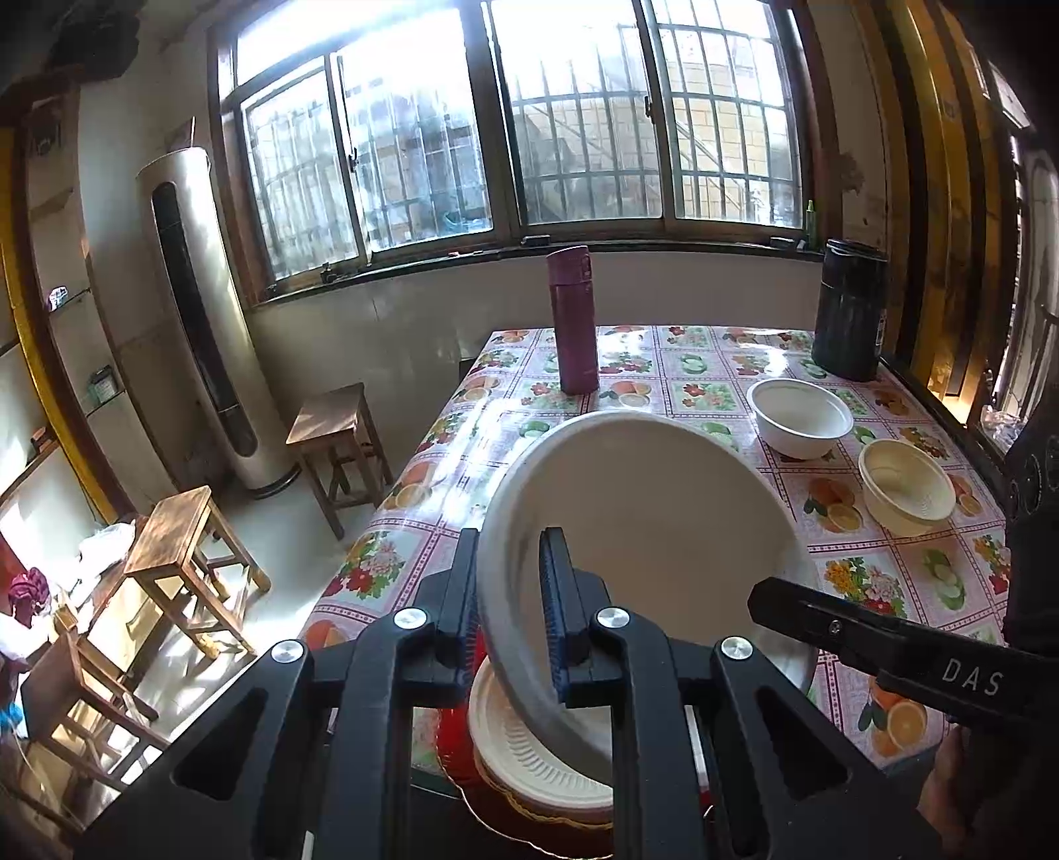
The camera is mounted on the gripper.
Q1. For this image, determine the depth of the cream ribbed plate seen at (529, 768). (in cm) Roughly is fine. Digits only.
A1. 19

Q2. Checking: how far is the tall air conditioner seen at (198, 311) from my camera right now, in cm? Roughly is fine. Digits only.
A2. 131

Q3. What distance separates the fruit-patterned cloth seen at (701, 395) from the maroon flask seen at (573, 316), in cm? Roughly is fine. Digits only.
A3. 23

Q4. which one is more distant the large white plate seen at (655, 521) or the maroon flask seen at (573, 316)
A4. maroon flask

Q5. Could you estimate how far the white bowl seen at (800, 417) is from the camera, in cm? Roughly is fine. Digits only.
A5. 46

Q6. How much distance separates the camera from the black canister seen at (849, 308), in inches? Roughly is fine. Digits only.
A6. 20

